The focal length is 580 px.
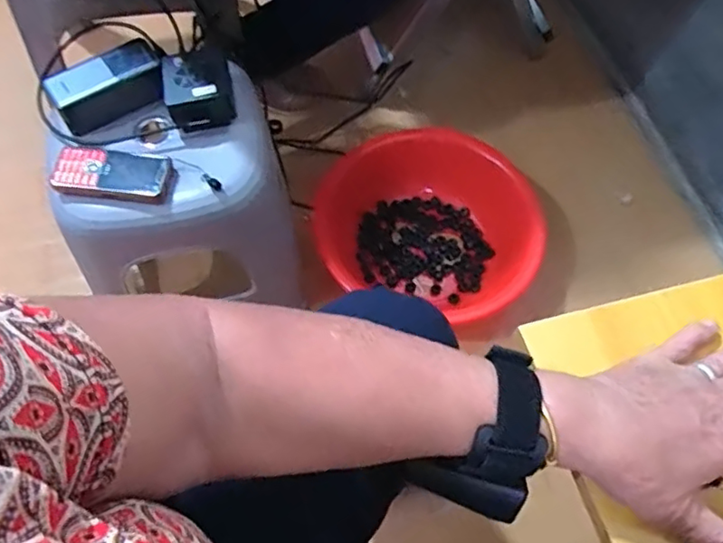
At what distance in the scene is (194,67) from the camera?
0.666 m

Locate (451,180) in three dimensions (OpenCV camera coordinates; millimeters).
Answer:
(139, -142, 936)

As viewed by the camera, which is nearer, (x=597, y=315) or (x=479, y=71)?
(x=597, y=315)

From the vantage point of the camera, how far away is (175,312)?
0.253 metres

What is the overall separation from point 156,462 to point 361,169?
2.334 feet

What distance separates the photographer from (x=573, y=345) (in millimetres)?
357

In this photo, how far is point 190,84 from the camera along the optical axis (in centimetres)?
64.9

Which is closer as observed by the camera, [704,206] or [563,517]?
[563,517]

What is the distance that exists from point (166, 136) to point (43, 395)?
21.57 inches

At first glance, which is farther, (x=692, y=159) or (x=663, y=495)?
(x=692, y=159)

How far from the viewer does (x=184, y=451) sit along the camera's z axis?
0.829ft

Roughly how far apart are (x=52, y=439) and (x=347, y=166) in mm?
775

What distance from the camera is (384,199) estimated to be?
0.946 meters

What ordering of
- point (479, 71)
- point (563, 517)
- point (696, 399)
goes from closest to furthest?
point (696, 399) → point (563, 517) → point (479, 71)

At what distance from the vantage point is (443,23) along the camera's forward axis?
1.220 m

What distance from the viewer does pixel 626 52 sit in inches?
48.41

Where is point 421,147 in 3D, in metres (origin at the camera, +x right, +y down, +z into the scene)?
(0.087, -0.185, 0.893)

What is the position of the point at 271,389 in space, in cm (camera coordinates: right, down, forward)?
(-4.0, 5.3, 25.3)

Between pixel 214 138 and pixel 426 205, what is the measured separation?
0.400 metres

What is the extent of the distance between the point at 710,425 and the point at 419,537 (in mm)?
486

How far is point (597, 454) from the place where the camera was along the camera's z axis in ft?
0.931

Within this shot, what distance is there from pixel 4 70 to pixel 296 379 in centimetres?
111.2

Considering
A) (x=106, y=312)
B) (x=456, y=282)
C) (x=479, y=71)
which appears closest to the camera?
(x=106, y=312)
